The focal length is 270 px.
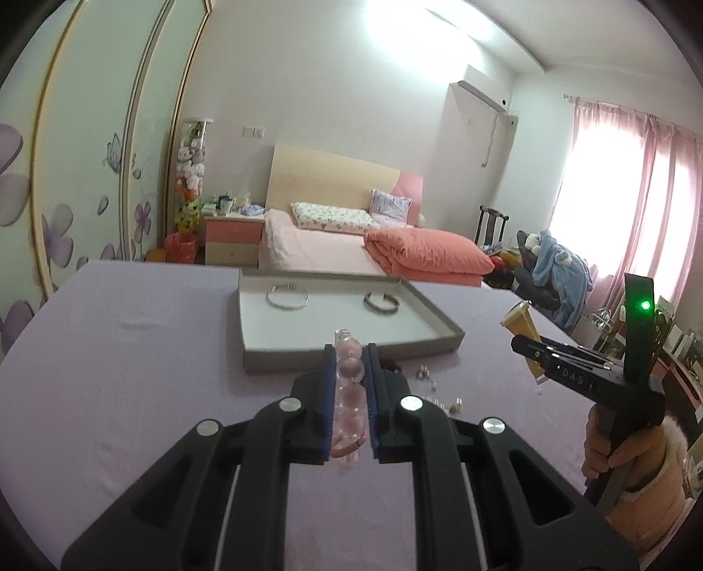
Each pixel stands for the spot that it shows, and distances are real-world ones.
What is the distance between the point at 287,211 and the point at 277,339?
2032mm

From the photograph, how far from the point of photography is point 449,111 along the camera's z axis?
7.563 feet

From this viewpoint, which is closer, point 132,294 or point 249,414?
point 249,414

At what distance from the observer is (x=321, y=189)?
221.4 centimetres

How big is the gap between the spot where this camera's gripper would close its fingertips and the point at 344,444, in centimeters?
4.3

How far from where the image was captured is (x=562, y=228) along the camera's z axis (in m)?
2.093

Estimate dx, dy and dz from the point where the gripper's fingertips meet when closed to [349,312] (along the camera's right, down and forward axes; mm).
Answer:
(-2, 9, 317)

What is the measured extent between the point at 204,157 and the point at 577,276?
303.3 cm

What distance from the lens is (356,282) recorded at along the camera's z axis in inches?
20.60

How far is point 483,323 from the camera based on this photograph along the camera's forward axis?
52.8cm

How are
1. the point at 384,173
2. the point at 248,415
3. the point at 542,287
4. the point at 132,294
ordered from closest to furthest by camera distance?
1. the point at 248,415
2. the point at 132,294
3. the point at 542,287
4. the point at 384,173

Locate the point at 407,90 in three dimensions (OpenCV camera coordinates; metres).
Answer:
(0.558, -1.909, 2.071)

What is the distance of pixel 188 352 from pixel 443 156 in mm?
2950

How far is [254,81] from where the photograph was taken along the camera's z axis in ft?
5.329

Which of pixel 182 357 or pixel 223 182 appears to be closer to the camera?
pixel 182 357

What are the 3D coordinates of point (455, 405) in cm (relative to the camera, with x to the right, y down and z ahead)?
(13.0, 14.6, 29.4)

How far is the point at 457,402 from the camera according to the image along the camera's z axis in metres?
0.302

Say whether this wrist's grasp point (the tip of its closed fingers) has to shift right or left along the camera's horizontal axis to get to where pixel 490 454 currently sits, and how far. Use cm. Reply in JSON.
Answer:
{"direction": "right", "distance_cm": 3.5}

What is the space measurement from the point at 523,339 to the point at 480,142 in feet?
10.741

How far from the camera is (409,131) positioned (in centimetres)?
229.0

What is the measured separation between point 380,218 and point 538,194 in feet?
6.139

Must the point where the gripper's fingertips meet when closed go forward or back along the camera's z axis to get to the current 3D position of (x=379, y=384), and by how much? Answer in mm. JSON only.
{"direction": "back", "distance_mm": 42}

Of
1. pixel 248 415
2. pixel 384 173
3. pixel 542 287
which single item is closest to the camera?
pixel 248 415

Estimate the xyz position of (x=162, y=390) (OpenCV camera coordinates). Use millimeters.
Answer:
(-194, 107, 215)

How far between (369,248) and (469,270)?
65.9 cm

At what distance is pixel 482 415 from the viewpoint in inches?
11.34

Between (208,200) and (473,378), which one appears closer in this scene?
(473,378)
